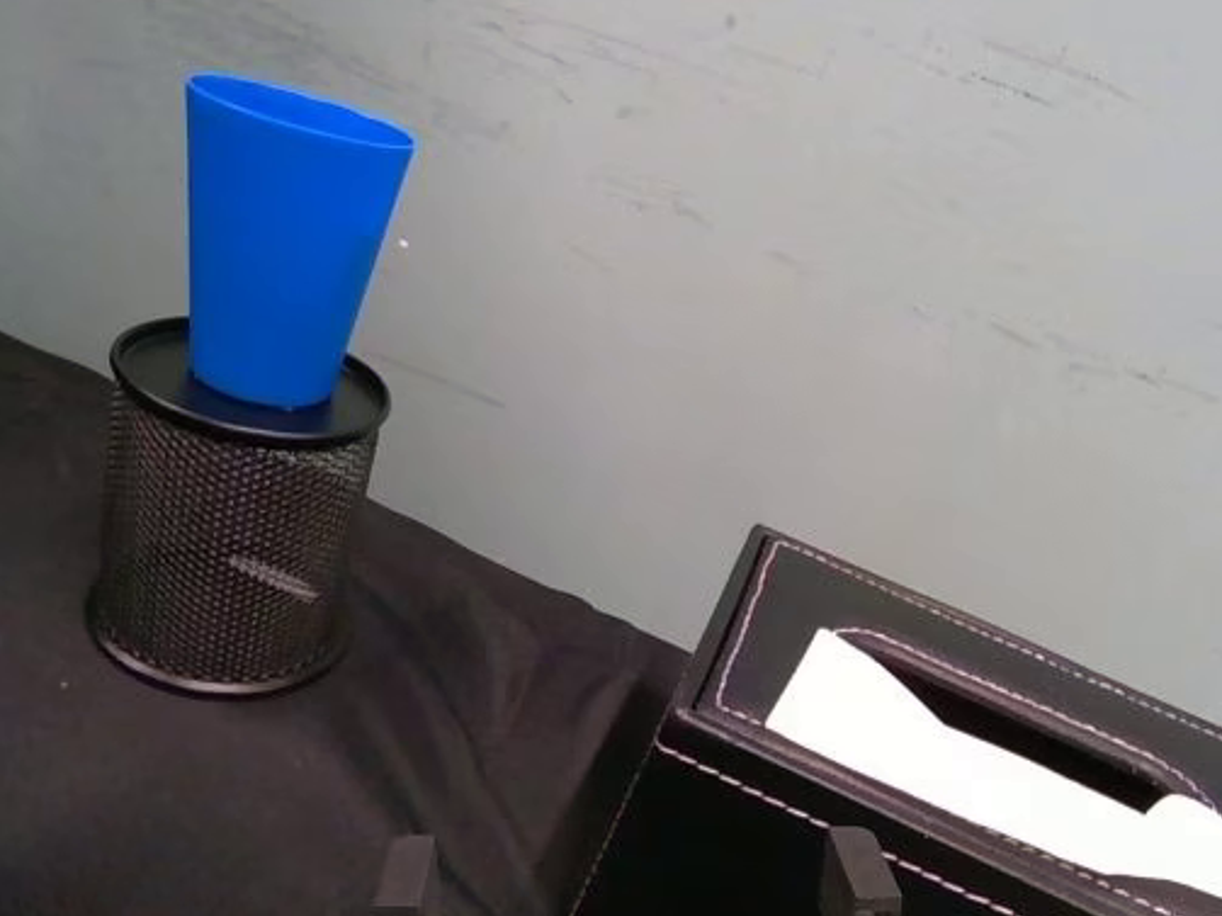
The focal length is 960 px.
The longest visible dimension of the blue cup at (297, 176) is 0.096 m.
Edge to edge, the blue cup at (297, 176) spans 0.051 m.
